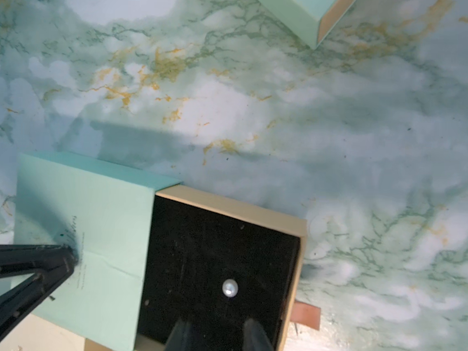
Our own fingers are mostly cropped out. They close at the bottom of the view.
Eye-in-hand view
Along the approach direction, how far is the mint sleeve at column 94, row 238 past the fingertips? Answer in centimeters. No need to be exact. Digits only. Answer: 6
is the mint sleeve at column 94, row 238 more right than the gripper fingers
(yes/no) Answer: no
